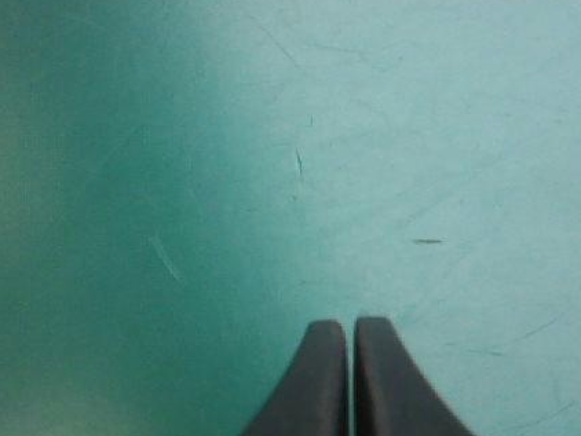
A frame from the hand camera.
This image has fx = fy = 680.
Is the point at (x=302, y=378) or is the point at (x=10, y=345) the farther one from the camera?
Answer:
The point at (x=10, y=345).
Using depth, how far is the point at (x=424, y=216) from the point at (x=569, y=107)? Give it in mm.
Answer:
63mm.
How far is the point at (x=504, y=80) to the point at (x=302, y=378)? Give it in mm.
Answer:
167mm.
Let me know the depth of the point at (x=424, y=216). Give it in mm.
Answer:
220mm.
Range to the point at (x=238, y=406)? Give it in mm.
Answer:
212mm.
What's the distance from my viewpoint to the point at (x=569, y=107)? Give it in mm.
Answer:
224mm.
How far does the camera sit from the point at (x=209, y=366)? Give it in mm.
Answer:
215mm.
